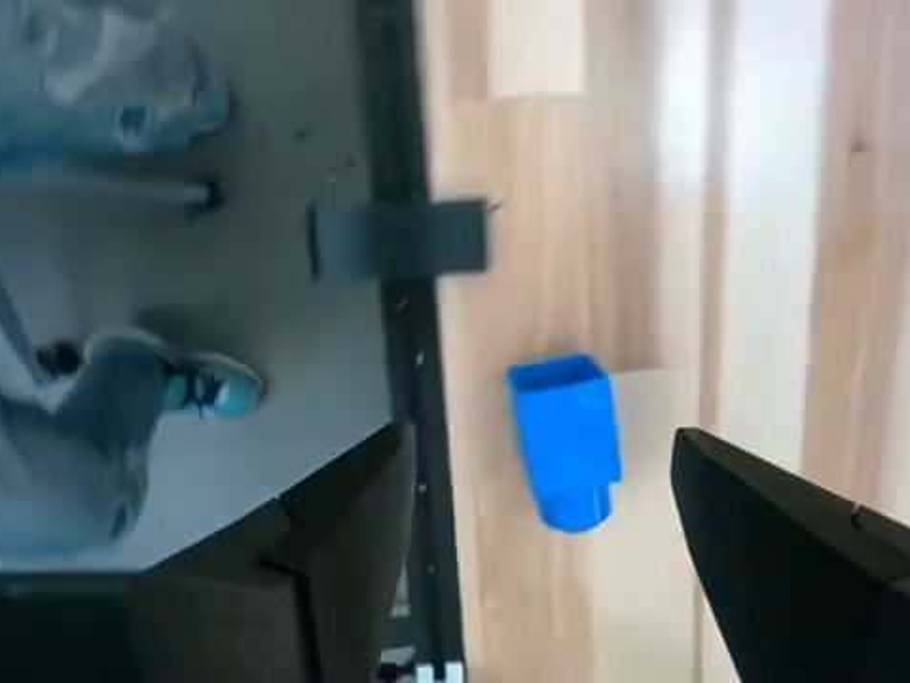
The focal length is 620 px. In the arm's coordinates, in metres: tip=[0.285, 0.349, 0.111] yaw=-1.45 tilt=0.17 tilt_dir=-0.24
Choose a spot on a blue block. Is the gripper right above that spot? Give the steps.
Blue block: at (560, 387)
Where the gripper would land: (497, 331)
Offset right in the image ≈ 0.019 m
Offset up in the image ≈ -0.013 m
Image right, in the arm's axes = (cos(yaw), sin(yaw)) = (cos(-1.45), sin(-1.45)) = (0.121, -0.993)
Image up, in the arm's axes = (-sin(yaw), cos(yaw)) = (0.993, 0.121)
Move = offset right * image right + offset up * image up = 0.019 * (0.121, -0.993) + (-0.013) * (0.993, 0.121) = (-0.011, -0.020) m
Goal = tip + move = (0.285, 0.349) + (-0.011, -0.020) = (0.274, 0.329) m
Length of the move = sqrt((-0.011)^2 + (-0.020)^2) = 0.023 m
Lined up (within 0.02 m)? 0.023 >= 0.02, so no
